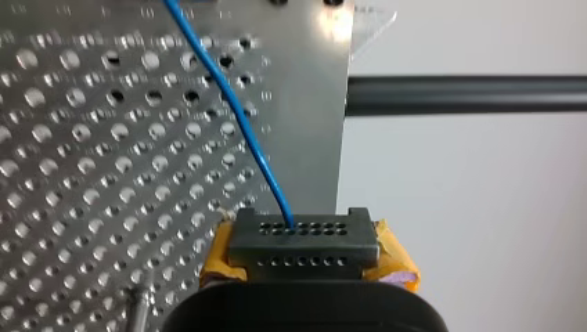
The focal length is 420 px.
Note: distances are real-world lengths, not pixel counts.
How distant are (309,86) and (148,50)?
91 mm

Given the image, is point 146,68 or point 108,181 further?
point 108,181

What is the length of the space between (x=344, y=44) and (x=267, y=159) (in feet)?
0.269

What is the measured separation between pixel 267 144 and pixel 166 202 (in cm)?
7.2

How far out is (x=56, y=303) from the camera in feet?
0.886

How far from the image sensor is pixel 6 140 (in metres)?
0.226

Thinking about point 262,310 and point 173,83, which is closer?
point 262,310

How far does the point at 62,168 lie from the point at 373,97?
0.199 metres

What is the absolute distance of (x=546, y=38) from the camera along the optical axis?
310 mm

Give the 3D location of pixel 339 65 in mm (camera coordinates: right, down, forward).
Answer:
(26, -66, 246)

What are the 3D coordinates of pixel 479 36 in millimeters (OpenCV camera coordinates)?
(132, -101, 300)

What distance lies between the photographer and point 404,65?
299mm

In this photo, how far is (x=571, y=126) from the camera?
356 millimetres

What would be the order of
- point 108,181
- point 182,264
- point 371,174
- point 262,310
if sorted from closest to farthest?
point 262,310 < point 108,181 < point 182,264 < point 371,174

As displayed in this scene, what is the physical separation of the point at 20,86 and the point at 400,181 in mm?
270

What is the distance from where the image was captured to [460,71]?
1.012ft

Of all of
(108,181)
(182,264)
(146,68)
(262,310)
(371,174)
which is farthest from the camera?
(371,174)

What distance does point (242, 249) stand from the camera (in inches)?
4.50

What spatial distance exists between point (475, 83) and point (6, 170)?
30.8 centimetres

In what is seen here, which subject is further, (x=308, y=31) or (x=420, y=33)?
(x=420, y=33)

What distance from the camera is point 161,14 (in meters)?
0.217

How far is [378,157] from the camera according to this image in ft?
1.093

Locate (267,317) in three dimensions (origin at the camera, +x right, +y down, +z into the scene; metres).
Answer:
(-0.005, 0.025, 0.074)
